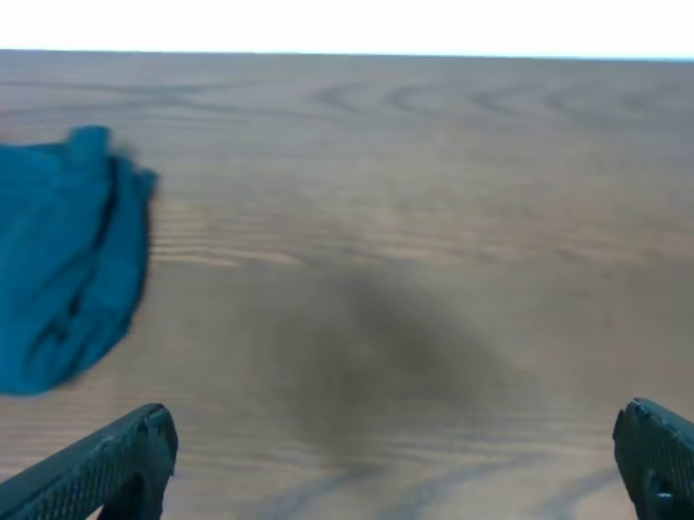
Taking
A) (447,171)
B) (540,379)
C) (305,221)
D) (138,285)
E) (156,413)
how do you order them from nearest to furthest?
(156,413), (540,379), (138,285), (305,221), (447,171)

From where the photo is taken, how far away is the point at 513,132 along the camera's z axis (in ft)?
1.784

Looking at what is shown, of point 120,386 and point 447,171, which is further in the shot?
point 447,171

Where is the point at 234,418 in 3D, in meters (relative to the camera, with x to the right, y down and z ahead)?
(-0.086, 0.122, 0.373)

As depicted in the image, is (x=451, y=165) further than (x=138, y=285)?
Yes

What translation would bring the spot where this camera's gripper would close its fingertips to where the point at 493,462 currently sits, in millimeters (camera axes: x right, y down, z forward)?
(101, 119, 247)

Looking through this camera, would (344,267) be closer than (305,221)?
Yes

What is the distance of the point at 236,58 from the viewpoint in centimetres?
64.6

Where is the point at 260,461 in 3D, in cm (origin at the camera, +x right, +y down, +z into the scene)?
(-6.3, 14.9, 35.4)

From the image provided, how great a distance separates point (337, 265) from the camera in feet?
1.474

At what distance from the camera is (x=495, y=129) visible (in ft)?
1.799

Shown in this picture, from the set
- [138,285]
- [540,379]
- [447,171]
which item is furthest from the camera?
[447,171]

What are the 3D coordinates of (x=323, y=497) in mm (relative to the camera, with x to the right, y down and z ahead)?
(-16, 170, 337)

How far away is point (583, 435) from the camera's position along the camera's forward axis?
1.141 ft

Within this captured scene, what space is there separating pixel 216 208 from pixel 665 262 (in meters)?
0.455

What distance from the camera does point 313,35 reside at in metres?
0.625

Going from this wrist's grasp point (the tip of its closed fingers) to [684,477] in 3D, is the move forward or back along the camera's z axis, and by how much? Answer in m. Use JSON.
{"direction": "back", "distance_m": 0.026}

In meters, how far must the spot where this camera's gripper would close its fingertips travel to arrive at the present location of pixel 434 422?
0.289

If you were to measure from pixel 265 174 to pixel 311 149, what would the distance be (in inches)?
2.41

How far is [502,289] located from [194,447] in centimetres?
28.8

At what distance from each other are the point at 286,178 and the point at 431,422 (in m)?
0.295

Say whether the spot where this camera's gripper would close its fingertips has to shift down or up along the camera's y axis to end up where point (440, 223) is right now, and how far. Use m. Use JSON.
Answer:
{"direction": "up", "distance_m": 0.071}

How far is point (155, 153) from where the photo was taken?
1.793 ft

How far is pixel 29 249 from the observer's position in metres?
0.407

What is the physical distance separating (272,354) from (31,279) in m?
0.196

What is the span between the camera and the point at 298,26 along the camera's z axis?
61.7cm

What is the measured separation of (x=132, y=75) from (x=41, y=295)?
35.7cm
